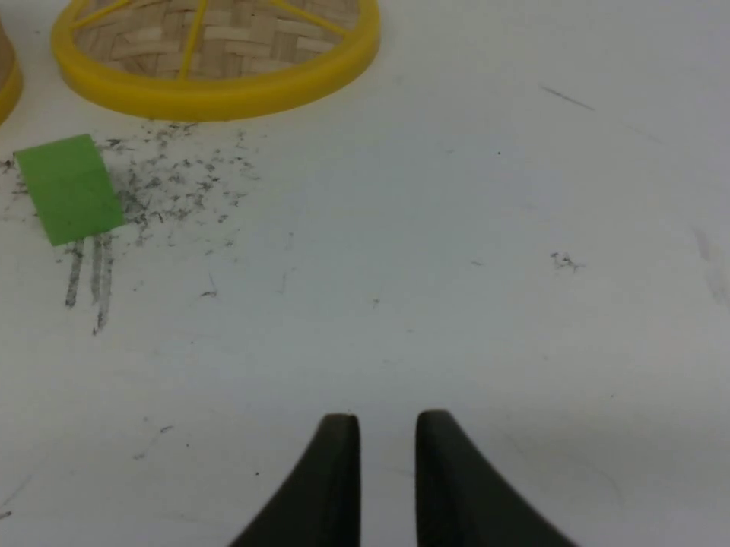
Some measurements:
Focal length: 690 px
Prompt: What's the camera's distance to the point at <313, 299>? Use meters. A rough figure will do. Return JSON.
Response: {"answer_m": 0.30}

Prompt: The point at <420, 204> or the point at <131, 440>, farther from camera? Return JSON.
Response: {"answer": "point at <420, 204>"}

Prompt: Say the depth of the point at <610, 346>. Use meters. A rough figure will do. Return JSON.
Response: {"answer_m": 0.28}

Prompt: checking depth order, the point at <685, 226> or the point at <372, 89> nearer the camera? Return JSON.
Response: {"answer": "point at <685, 226>"}

